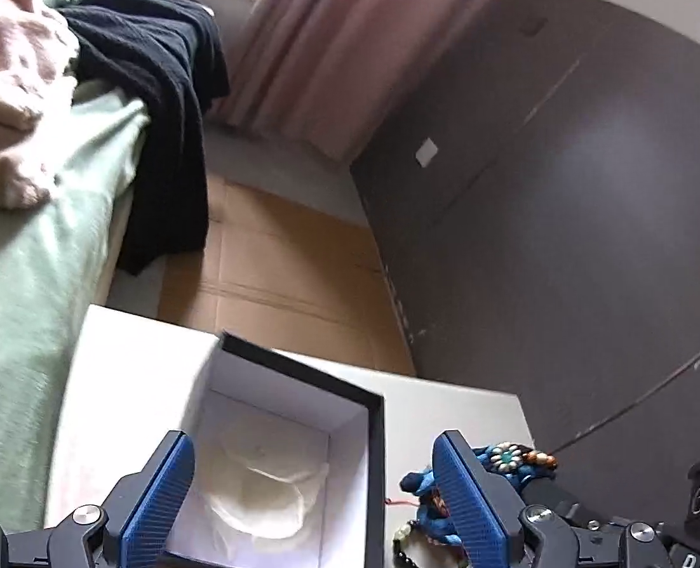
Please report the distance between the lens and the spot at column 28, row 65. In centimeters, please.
Roughly 23.2 cm
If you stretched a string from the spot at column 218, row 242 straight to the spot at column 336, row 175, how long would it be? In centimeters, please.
Roughly 81.2 cm
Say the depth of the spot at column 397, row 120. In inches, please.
Roughly 58.8 in
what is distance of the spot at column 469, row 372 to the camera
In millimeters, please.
Roughly 917 mm
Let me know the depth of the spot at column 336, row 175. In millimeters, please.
Roughly 1652 mm
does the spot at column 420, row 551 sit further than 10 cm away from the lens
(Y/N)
Y
